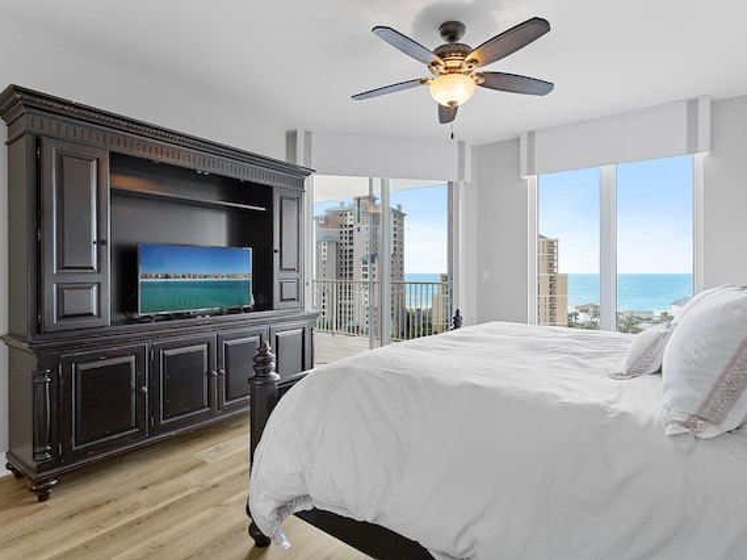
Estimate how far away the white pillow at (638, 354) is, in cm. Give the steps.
Edges: (667, 322), (630, 378)
Actual size ≈ 23.8 cm
Apparent size = sqrt((667 - 630)^2 + (378 - 322)^2) = 67 px
Focal length ≈ 450 px
Depth = focal length * actual size / apparent size = 450 * 23.8 / 67 = 159.9 cm
